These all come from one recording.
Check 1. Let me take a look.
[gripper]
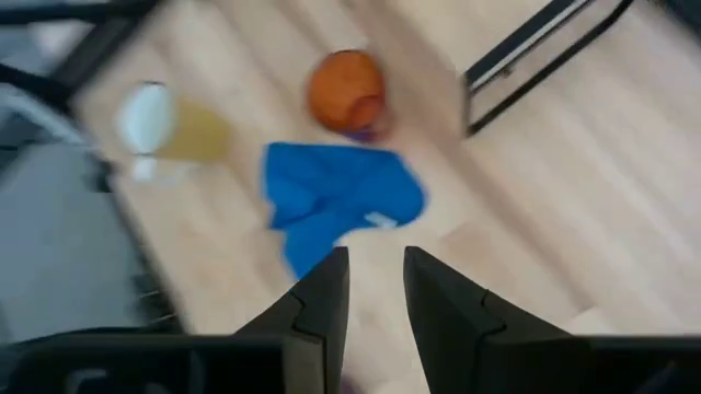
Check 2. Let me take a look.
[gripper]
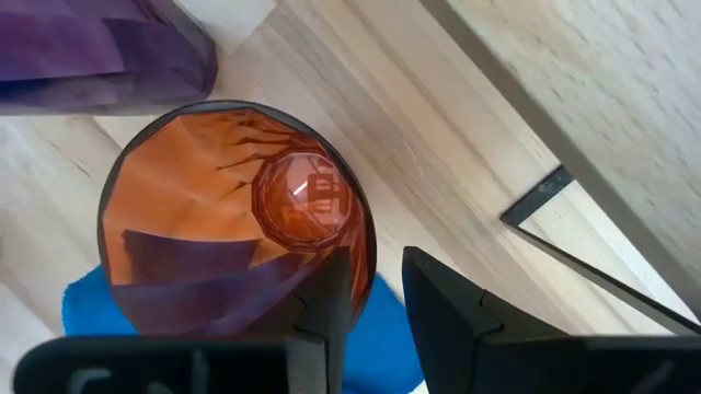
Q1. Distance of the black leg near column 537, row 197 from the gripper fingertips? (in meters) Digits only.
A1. 0.135

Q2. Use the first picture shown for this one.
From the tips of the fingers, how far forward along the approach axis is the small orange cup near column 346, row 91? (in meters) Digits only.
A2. 0.280

